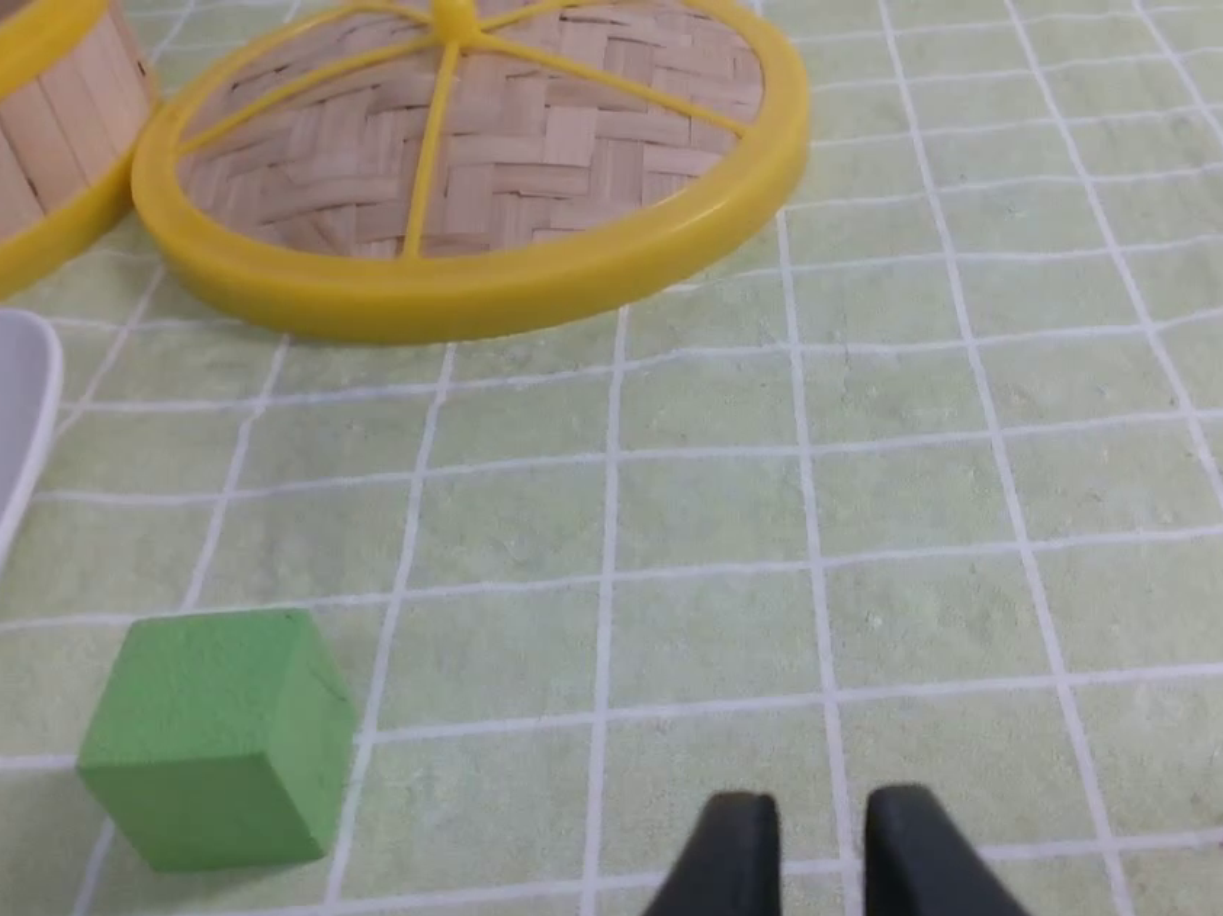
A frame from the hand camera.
the green cube_width	2.0 inches.
